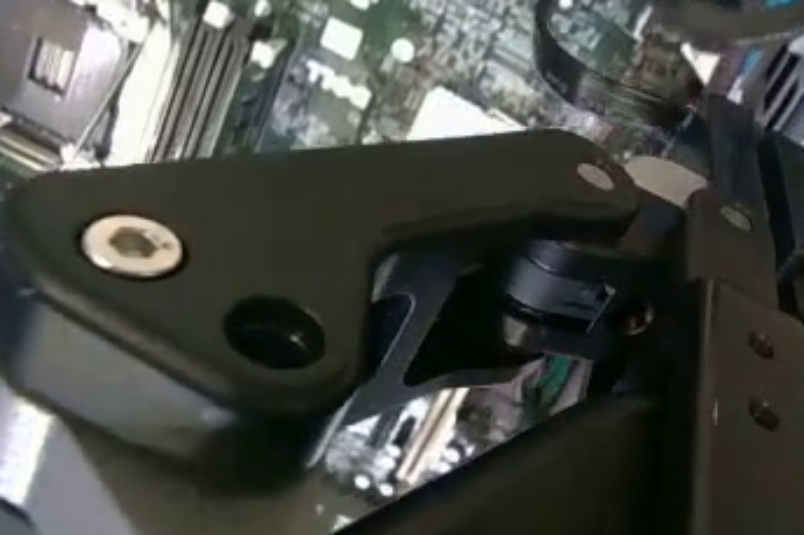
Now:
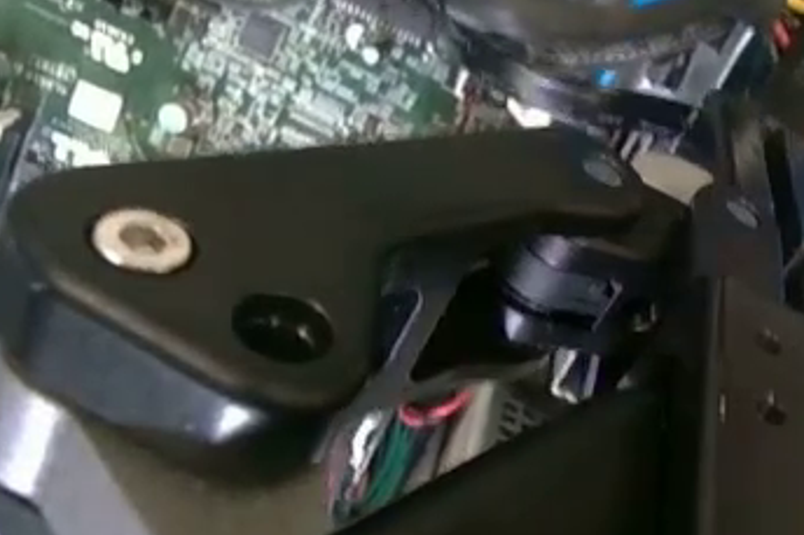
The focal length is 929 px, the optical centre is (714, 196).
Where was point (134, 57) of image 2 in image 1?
out of view
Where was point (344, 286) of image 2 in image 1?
on the gripper
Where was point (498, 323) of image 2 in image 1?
on the gripper
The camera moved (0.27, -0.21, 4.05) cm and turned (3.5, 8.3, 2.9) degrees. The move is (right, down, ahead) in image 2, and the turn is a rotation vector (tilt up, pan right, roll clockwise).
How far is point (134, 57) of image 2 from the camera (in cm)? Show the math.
Same point in image 1: out of view, so can't triangulate
Depth by eye ≈ 29.4 cm
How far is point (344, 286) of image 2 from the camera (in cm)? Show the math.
Same point in image 1: it moves with the camera, so can't triangulate
Depth by eye ≈ 7.7 cm
